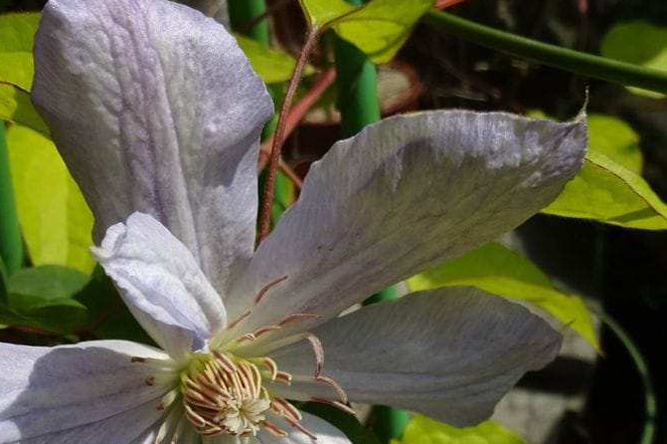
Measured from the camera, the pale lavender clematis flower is 237 millimeters away.
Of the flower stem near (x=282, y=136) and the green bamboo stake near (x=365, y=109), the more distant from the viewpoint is the green bamboo stake.
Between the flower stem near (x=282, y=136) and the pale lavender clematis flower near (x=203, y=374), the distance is 42 millimeters.
